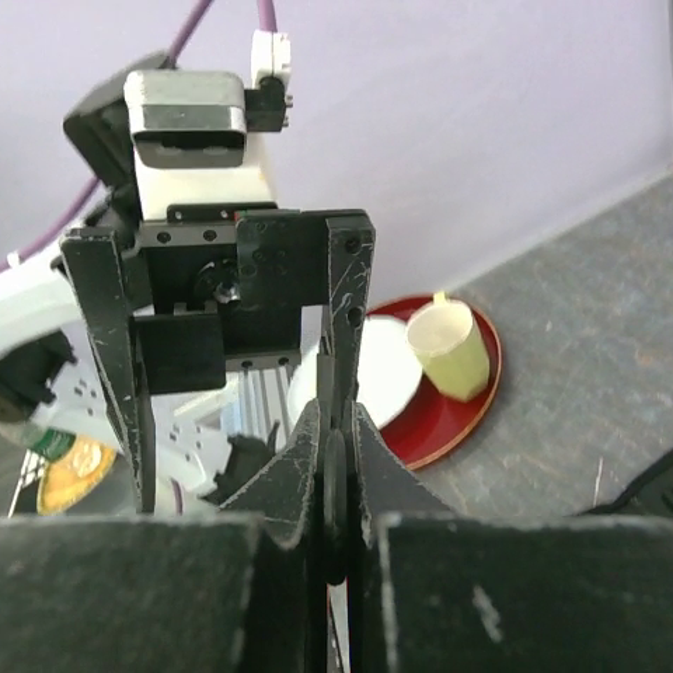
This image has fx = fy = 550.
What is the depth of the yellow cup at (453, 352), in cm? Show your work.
Physical span ≈ 12.9 cm
Opposite edges: (427, 304), (477, 395)
Apparent span = √((477 - 427)² + (395 - 304)²) = 104 px
Depth = focal length · physical span / apparent span = 550 · 12.9 / 104 = 68.2 cm
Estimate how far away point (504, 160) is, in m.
0.805
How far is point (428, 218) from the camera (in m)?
0.840
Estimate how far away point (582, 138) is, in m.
0.807
